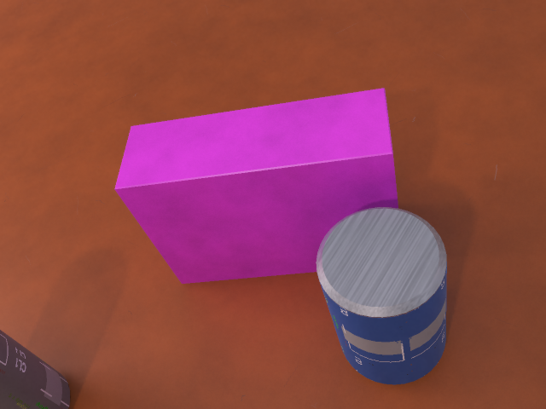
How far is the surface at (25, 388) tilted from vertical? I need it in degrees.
0°

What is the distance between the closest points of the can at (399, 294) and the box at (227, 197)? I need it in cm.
2.2 centimetres

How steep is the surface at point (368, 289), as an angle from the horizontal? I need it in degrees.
0°

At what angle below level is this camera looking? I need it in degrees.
50°

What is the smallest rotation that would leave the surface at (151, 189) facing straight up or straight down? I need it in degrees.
90°

